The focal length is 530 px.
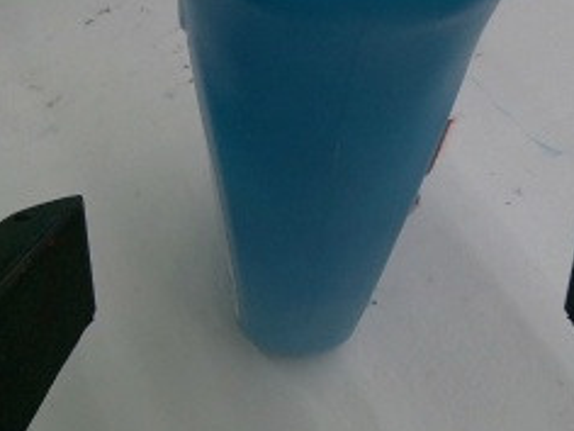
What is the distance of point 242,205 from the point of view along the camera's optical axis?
0.328 ft

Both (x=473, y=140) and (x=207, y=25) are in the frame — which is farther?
(x=473, y=140)

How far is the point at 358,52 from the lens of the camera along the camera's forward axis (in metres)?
0.060

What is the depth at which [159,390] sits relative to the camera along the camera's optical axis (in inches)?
7.16

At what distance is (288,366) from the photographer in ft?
0.615

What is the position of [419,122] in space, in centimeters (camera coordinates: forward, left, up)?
(7.8, -2.0, 1.4)

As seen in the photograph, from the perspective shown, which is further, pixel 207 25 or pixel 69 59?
pixel 69 59

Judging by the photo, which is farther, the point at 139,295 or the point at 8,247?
the point at 139,295

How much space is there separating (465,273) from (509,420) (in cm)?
5.3

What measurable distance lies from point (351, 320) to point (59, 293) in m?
0.097

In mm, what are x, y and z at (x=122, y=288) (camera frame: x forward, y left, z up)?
(198, 61, -27)

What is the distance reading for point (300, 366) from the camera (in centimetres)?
18.8

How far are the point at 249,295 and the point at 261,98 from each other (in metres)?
0.081

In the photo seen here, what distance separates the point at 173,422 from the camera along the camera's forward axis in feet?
0.582

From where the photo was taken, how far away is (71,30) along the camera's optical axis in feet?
0.843

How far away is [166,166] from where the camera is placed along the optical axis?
0.731ft

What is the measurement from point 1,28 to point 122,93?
0.259ft

